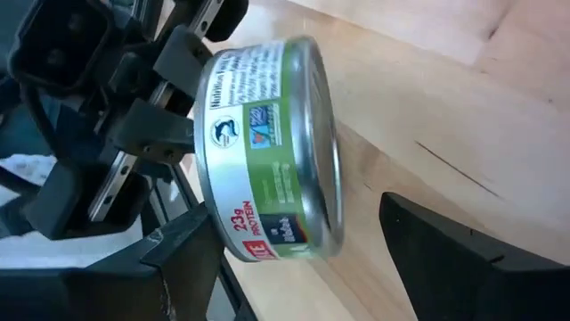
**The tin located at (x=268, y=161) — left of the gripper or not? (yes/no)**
Yes

